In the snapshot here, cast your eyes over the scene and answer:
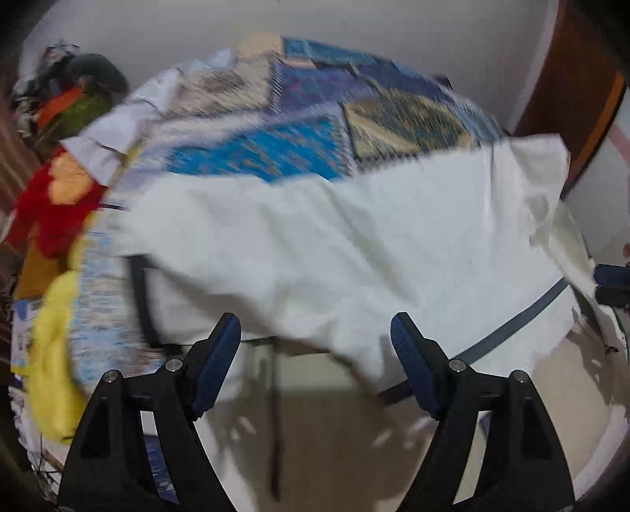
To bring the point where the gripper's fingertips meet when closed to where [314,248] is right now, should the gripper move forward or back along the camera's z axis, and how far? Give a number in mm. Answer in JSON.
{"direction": "forward", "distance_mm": 53}

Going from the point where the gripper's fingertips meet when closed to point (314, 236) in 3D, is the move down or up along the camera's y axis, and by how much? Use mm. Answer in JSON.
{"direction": "up", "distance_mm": 48}

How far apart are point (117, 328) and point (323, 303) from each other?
198mm

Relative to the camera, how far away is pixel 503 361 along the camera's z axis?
13.3cm

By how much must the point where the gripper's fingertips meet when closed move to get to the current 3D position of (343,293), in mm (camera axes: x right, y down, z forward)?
(20, -6, 43)

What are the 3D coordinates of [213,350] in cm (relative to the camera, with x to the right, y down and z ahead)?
(-4.0, 3.8, 8.2)

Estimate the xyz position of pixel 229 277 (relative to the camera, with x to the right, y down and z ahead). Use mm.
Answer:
(-58, 16, 153)

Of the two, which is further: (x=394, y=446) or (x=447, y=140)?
(x=447, y=140)

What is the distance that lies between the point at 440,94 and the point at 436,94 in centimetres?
1.5

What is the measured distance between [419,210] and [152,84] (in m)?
0.776

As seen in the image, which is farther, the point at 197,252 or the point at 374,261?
the point at 374,261

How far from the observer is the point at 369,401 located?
150mm

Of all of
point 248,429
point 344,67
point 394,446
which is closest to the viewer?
point 394,446

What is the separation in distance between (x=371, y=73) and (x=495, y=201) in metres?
0.468

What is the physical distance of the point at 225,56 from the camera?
1.532 ft

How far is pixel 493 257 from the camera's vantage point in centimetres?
17.2

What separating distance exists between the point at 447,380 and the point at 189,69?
2.671 feet

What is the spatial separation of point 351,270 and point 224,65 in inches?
24.30

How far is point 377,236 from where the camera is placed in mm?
184

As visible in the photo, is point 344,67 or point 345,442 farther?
point 344,67

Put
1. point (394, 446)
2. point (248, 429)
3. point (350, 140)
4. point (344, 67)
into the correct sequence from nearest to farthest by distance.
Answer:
point (394, 446) → point (248, 429) → point (350, 140) → point (344, 67)

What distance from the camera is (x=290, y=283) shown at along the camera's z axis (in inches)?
6.77

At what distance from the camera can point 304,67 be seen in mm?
476

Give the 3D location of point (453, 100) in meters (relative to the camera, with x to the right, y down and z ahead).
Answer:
(0.321, -0.360, 0.419)

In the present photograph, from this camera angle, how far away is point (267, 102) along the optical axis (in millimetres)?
409

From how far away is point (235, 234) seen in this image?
16.4 cm

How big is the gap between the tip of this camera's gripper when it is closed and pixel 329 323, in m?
0.038
